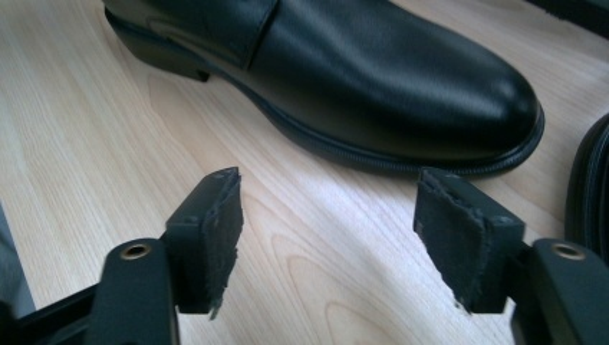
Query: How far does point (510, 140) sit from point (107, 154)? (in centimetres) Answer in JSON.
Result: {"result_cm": 23.5}
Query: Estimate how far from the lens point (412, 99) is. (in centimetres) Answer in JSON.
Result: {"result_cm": 13.5}
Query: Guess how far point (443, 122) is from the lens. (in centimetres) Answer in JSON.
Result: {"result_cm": 13.6}
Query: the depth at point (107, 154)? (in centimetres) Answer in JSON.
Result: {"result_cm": 20.9}
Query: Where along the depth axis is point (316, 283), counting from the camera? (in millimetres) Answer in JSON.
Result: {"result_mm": 157}
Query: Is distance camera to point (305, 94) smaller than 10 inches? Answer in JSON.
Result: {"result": true}
